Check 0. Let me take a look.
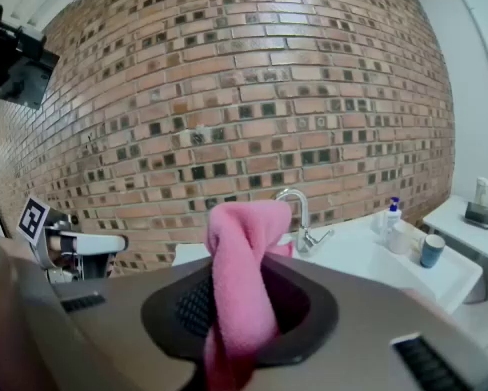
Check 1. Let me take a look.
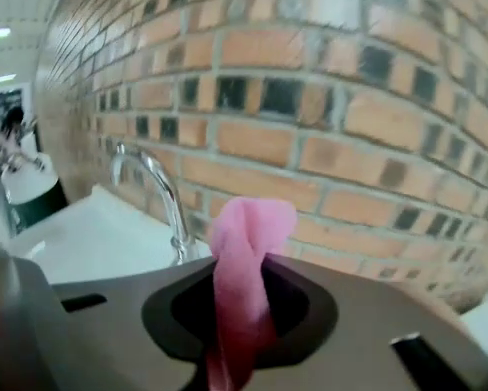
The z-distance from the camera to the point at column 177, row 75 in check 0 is 394 millimeters.
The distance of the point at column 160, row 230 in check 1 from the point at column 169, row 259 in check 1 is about 80 millimeters.
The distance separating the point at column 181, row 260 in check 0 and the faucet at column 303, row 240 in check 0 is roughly 475 millimeters.
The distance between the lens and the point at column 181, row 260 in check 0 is 570 millimeters.
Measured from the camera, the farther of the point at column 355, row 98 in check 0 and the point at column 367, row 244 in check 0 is the point at column 367, row 244 in check 0.
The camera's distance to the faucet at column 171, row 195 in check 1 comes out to 196 millimeters.
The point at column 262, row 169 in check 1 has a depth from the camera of 212 millimeters.
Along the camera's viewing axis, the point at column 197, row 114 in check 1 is 202 millimeters out.
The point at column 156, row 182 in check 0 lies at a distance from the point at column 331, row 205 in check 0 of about 694 millimeters.
